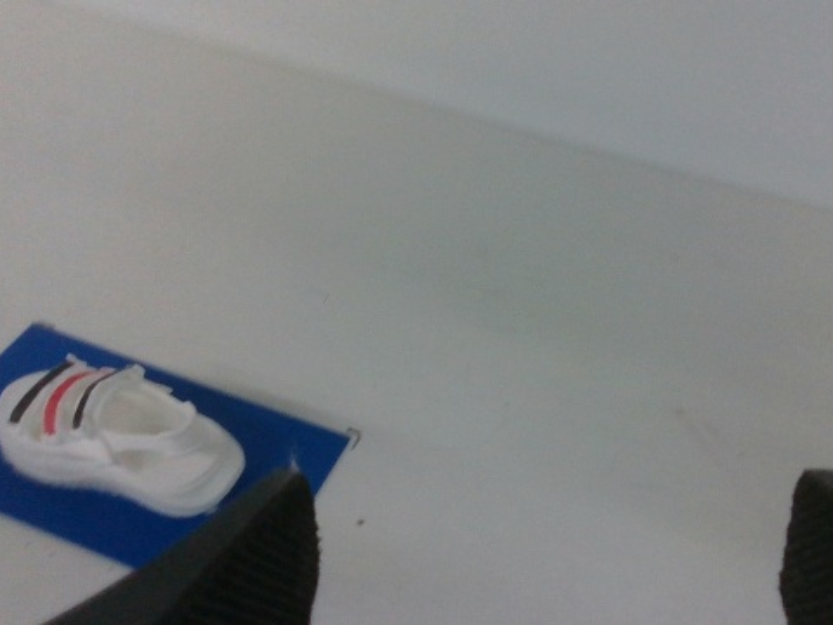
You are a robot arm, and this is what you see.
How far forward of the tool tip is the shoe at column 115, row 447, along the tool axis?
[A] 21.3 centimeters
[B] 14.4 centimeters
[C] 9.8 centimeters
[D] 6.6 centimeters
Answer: A
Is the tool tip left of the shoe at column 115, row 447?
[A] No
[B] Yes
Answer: A
